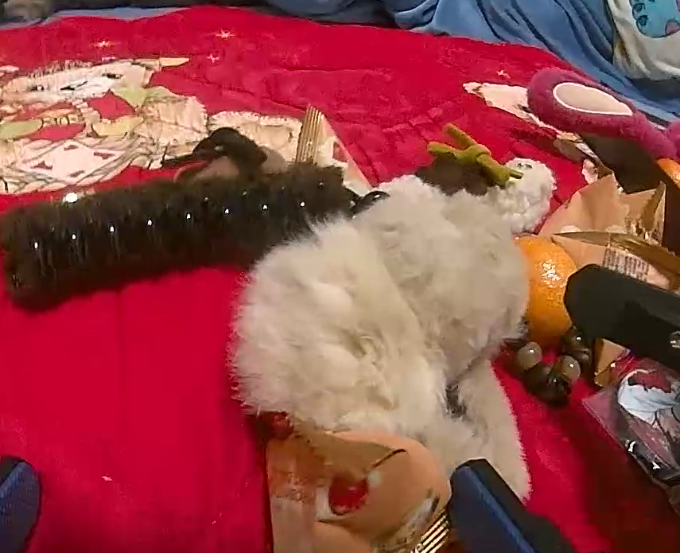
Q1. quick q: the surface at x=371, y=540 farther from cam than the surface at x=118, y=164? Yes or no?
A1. no

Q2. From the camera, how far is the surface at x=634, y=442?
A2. 138 mm

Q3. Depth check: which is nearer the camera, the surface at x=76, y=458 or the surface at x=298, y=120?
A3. the surface at x=76, y=458

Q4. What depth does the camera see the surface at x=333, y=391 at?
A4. 96 mm

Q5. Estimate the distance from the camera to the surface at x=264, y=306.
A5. 99 mm

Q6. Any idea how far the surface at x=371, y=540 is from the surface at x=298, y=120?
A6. 271 mm

